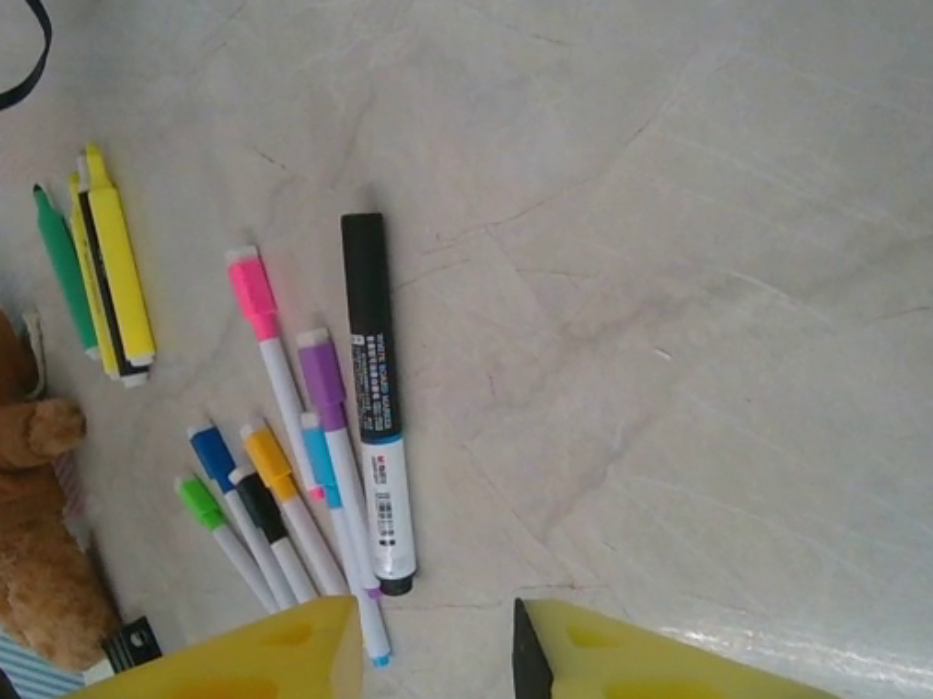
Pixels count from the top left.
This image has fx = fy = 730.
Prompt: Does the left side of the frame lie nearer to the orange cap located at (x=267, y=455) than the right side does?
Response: Yes

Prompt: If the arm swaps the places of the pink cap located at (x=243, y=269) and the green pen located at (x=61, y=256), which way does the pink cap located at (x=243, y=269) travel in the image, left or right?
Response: Left

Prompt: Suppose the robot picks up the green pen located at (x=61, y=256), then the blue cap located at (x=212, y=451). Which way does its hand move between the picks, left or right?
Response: Right

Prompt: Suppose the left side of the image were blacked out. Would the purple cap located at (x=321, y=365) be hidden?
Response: Yes

